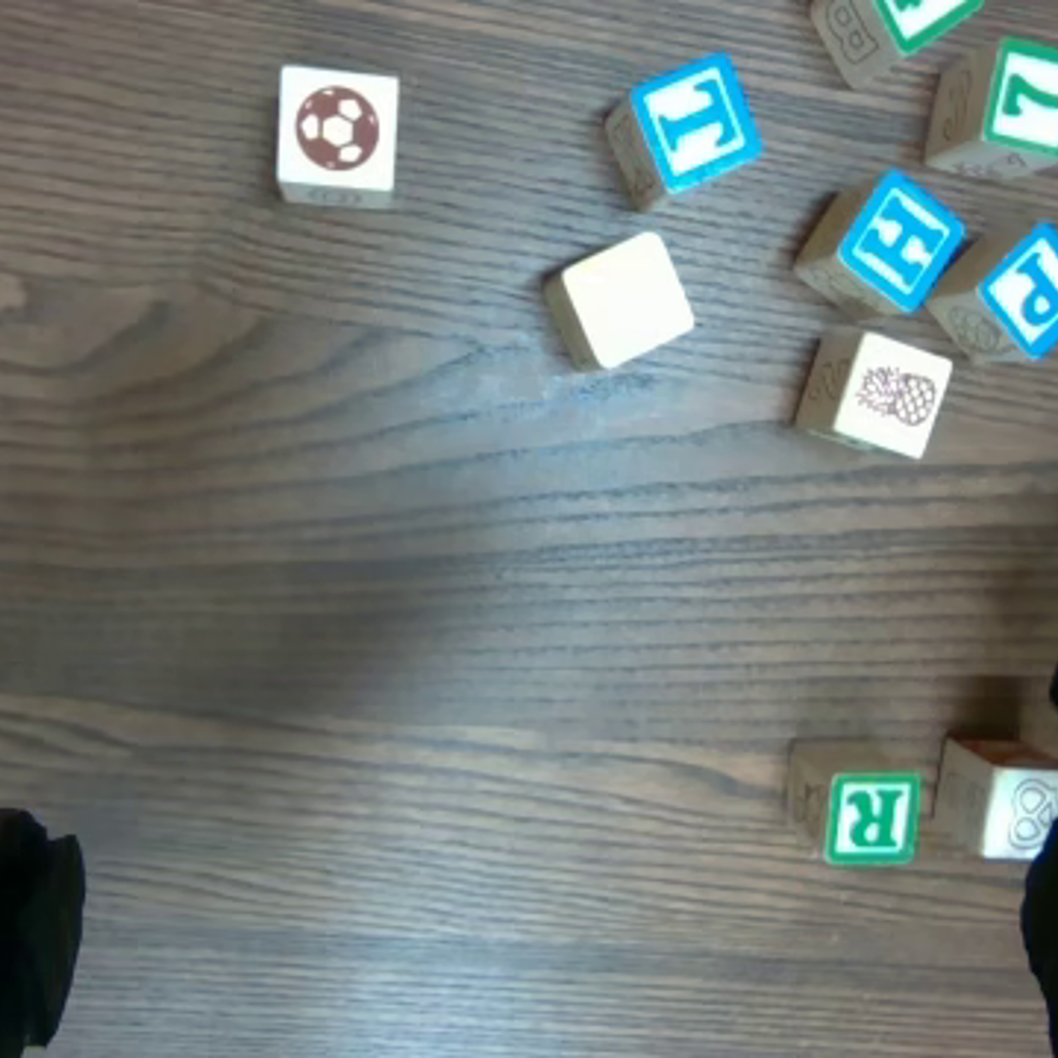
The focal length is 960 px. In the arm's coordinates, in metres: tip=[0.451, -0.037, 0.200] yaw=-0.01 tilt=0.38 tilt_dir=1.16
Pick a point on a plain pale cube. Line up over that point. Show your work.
Plain pale cube: at (615, 295)
Going straight down, the gripper lands at: (412, 570)
Gap right in the picture ≈ 0.054 m
Gap up in the picture ≈ 0.081 m
Picture right, in the arm's axes = (cos(yaw), sin(yaw)) = (cos(-0.01), sin(-0.01)) = (1.000, -0.010)
Picture up, in the arm's axes = (-sin(yaw), cos(yaw)) = (0.010, 1.000)
Move = gap right × picture right + gap up × picture up = 0.054 × (1.000, -0.010) + 0.081 × (0.010, 1.000) = (0.055, 0.080) m
Target = tip + move = (0.451, -0.037) + (0.055, 0.080) = (0.506, 0.043) m
Length of the move = √(0.055² + 0.080²) = 0.097 m
Already lined up (within 0.02 m)? 0.097 ≥ 0.02, so no
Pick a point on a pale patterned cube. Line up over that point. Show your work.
Pale patterned cube: at (333, 104)
Going straight down, the gripper lands at: (412, 570)
Gap right in the picture ≈ -0.021 m
Gap up in the picture ≈ 0.128 m
Picture right, in the arm's axes = (cos(yaw), sin(yaw)) = (cos(-0.01), sin(-0.01)) = (1.000, -0.010)
Picture up, in the arm's axes = (-sin(yaw), cos(yaw)) = (0.010, 1.000)
Move = gap right × picture right + gap up × picture up = -0.021 × (1.000, -0.010) + 0.128 × (0.010, 1.000) = (-0.020, 0.128) m
Target = tip + move = (0.451, -0.037) + (-0.020, 0.128) = (0.431, 0.091) m
Length of the move = √((-0.020)² + 0.128²) = 0.130 m
Already lined up (within 0.02 m)? 0.130 ≥ 0.02, so no
